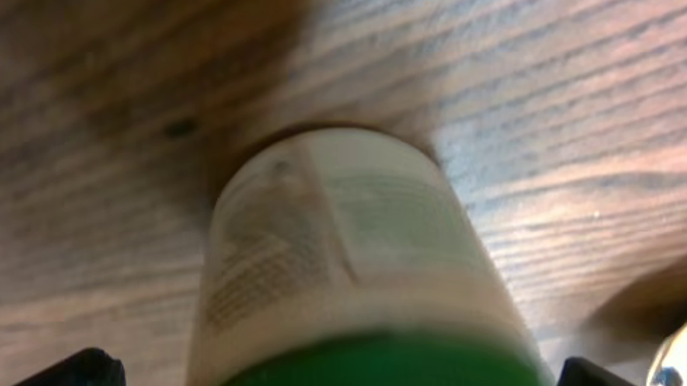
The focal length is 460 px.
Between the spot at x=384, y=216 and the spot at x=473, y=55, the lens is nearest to the spot at x=384, y=216.
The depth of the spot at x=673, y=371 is 15 centimetres.
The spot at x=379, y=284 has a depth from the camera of 7 centimetres.
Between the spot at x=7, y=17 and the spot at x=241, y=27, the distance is 5 centimetres.
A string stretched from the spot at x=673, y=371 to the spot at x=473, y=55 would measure 13 centimetres.
